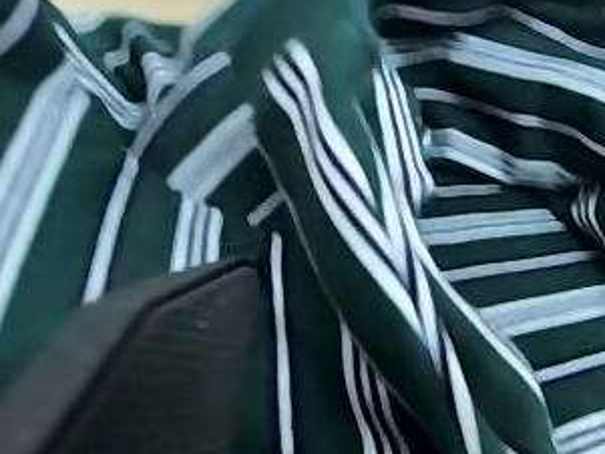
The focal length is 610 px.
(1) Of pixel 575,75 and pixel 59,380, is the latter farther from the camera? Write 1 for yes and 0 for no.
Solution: 0
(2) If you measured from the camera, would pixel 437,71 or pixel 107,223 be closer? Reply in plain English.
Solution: Pixel 107,223 is closest.
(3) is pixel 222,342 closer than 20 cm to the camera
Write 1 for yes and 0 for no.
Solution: 1
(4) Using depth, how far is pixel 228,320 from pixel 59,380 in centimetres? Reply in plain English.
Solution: They're about 3.0 cm apart.
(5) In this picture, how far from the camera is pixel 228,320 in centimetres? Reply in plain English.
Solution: Estimated at 9.2 cm.
